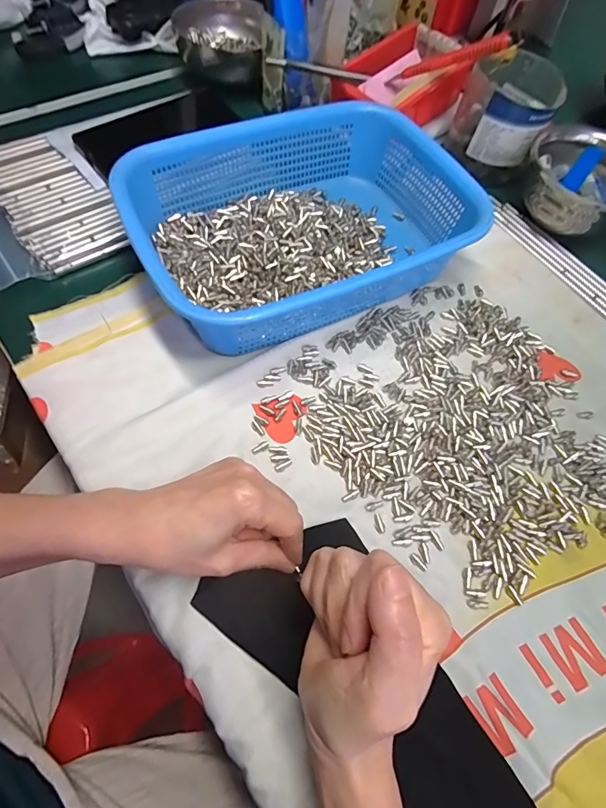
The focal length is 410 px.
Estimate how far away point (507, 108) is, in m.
0.43
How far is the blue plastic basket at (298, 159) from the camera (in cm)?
36.6
